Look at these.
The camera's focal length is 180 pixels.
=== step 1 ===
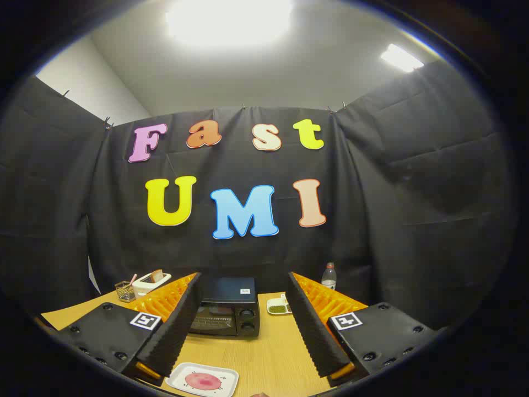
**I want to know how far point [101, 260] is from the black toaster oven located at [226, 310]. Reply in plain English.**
The estimated distance from the black toaster oven located at [226, 310] to point [101, 260] is 104.3 centimetres.

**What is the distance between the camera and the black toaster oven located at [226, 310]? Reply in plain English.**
The black toaster oven located at [226, 310] is at a depth of 38.2 centimetres.

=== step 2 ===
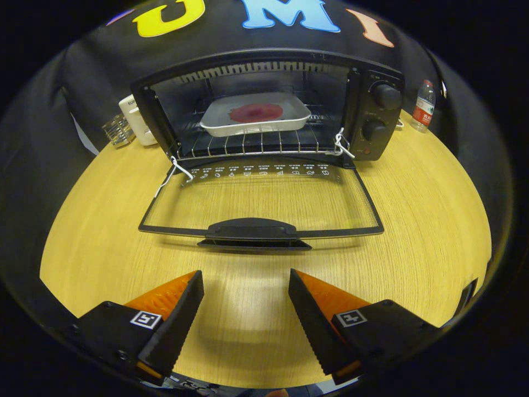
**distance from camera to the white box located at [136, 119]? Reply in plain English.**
The white box located at [136, 119] sits 26.5 centimetres from the camera.

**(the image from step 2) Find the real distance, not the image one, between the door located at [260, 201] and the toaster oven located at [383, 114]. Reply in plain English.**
Taking depth into account, the door located at [260, 201] and the toaster oven located at [383, 114] are 20.5 centimetres apart.

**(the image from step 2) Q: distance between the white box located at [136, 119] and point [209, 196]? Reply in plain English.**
The distance of the white box located at [136, 119] from point [209, 196] is about 26.3 centimetres.

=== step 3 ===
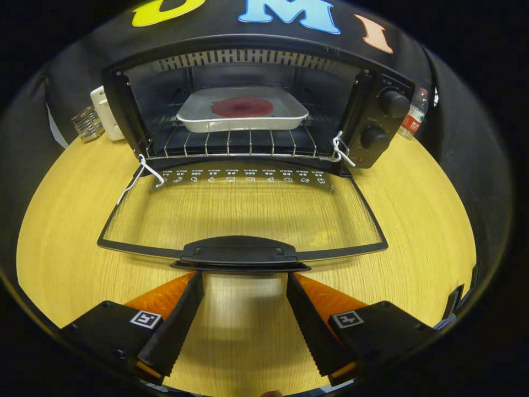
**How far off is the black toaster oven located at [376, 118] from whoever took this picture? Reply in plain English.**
The estimated depth of the black toaster oven located at [376, 118] from the camera is 15.7 centimetres.

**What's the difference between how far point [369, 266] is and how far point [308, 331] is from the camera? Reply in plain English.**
The depth of point [369, 266] minus the depth of point [308, 331] comes out to 8.4 centimetres.

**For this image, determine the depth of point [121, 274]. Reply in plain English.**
The camera is separated from point [121, 274] by 12.5 centimetres.

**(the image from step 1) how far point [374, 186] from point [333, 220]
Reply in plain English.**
In the real scene, point [374, 186] and point [333, 220] are separated by 34.7 centimetres, point to point.

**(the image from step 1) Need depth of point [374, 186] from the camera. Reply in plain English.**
The camera sees point [374, 186] at a depth of 93.5 centimetres.

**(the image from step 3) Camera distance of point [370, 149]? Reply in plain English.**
The distance from the camera to point [370, 149] comes out to 19.2 centimetres.

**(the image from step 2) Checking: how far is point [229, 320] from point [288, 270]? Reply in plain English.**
Point [288, 270] lies at a distance from point [229, 320] of about 8.3 centimetres.

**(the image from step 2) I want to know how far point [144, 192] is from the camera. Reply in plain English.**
The distance from the camera to point [144, 192] comes out to 25.0 centimetres.

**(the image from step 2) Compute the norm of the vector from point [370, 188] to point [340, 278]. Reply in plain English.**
Point [370, 188] and point [340, 278] are 14.5 centimetres apart.

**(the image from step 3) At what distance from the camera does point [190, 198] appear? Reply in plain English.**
The image puts point [190, 198] at a depth of 18.6 centimetres.

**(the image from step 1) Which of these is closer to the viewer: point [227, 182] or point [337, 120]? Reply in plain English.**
Weighing point [227, 182] against point [337, 120] for camera distance, the nearer is point [227, 182].

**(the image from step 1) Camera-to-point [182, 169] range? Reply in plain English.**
Point [182, 169] sits 100.5 centimetres from the camera.

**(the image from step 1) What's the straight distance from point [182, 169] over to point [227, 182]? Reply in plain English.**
The distance of point [182, 169] from point [227, 182] is about 30.3 centimetres.

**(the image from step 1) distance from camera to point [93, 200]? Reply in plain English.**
Point [93, 200] sits 86.5 centimetres from the camera.

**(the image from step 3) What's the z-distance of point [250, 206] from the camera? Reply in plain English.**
The range from the camera to point [250, 206] is 18.8 centimetres.

